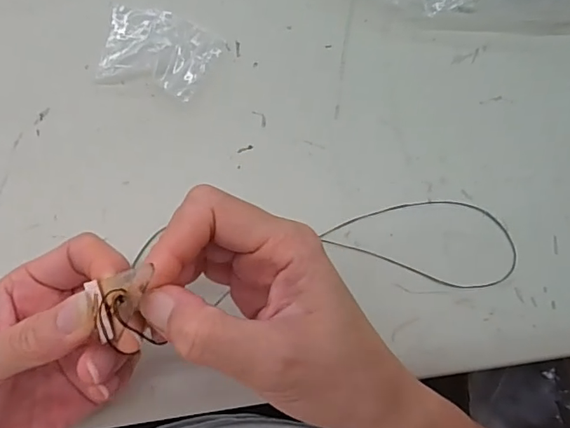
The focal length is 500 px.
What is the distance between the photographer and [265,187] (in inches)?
11.90

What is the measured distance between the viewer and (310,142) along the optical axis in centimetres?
30.9

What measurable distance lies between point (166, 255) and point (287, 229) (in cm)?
4.8

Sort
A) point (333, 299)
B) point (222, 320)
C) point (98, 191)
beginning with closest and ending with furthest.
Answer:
point (222, 320)
point (333, 299)
point (98, 191)

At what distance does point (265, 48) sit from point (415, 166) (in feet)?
0.39

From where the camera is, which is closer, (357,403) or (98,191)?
(357,403)

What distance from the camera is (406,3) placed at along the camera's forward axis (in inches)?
12.63

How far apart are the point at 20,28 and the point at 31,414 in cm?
21.6

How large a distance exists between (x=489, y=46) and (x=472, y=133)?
6.1 cm

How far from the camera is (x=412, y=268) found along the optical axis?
30.5 cm

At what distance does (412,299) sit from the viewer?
0.995 ft

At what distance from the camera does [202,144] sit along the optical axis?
302mm

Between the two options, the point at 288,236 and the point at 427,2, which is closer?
the point at 288,236

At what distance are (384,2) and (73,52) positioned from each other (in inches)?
7.63

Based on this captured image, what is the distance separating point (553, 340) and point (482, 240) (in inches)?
2.97

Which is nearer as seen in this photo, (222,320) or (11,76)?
(222,320)

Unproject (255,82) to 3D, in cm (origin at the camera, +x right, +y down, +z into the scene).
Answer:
(-1.8, -8.1, 31.2)

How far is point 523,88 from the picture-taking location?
328mm

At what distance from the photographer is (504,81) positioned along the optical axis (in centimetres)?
32.8

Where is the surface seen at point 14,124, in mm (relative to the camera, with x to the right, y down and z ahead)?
(-154, -51, 291)

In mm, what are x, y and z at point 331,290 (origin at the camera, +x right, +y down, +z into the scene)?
(19, 31, 201)

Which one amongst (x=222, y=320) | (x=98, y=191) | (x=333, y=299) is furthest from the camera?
(x=98, y=191)

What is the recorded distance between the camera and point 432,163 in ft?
1.03
